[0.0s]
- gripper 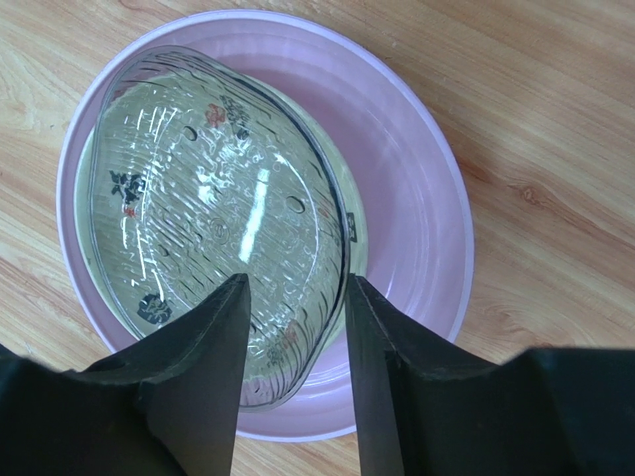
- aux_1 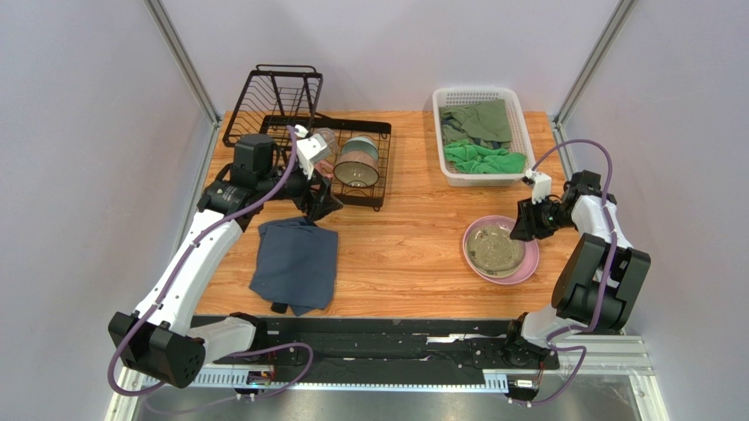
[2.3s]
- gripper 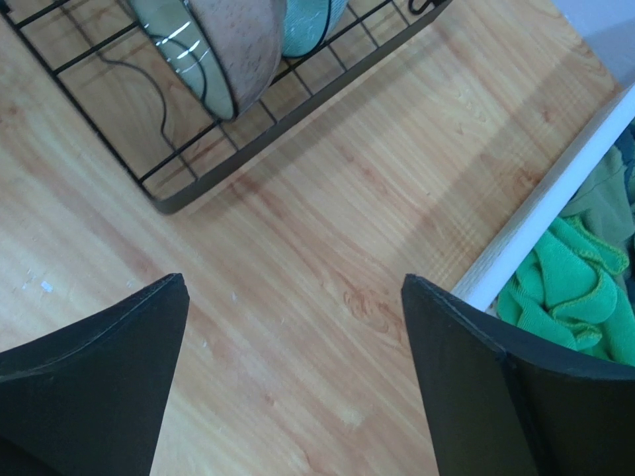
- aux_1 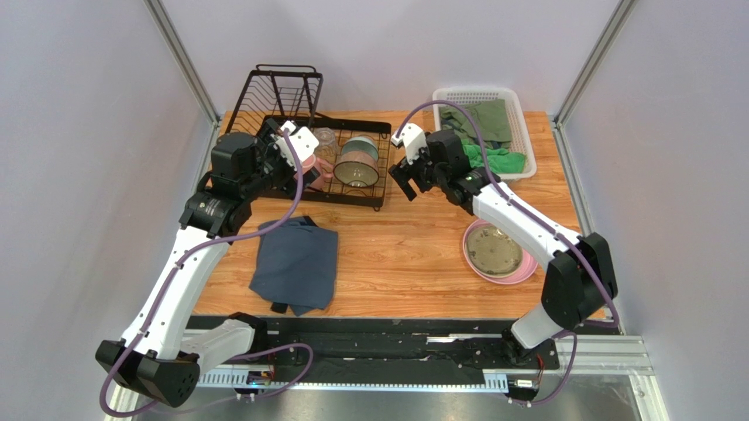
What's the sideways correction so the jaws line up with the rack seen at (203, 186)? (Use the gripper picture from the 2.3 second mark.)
Left by 5.6 cm.
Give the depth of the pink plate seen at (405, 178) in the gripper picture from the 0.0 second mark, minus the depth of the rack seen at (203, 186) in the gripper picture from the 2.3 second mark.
-7.9 cm.
